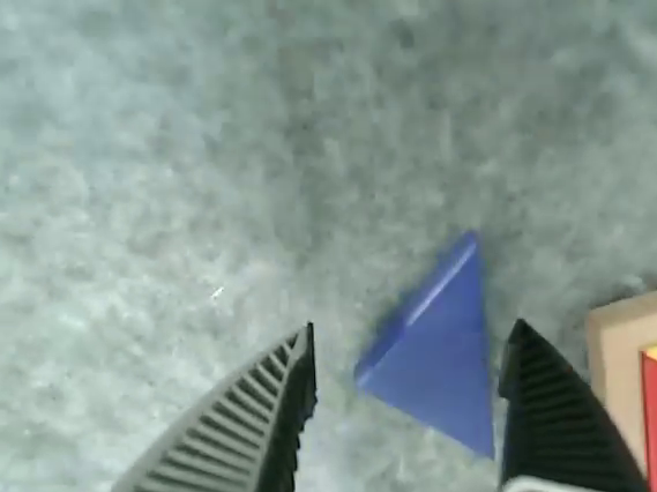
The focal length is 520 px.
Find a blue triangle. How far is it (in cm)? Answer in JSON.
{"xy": [424, 366], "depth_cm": 12.7}
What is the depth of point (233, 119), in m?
0.106
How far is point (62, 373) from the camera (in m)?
0.132
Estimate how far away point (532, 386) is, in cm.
10.2
